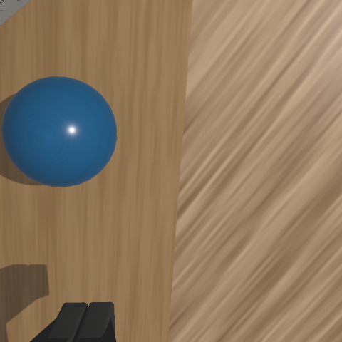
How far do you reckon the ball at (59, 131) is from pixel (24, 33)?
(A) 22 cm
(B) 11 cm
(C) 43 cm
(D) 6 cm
D
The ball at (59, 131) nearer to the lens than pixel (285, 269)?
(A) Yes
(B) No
A
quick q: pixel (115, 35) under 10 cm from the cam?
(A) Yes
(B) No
B
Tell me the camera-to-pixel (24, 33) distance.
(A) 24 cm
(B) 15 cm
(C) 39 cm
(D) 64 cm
B
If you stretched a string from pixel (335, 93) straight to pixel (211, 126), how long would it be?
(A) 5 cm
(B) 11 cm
A
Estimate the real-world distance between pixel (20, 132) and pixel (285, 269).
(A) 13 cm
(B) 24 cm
A
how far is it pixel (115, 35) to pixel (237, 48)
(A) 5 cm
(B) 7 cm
A
